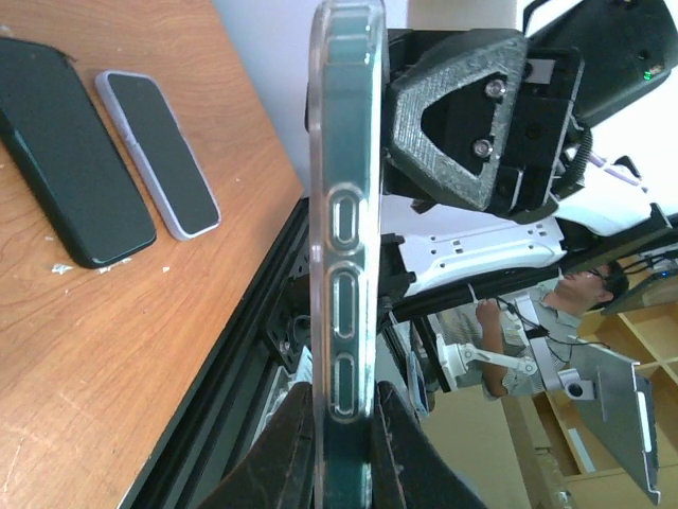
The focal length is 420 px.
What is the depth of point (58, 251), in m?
0.252
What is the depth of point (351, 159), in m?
0.063
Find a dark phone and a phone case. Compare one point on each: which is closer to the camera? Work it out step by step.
Dark phone: at (55, 137), depth ≈ 26.2 cm
Phone case: at (346, 66), depth ≈ 6.1 cm
Depths: 6.1 < 26.2
Closer to the camera: phone case
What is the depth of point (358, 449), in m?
0.073
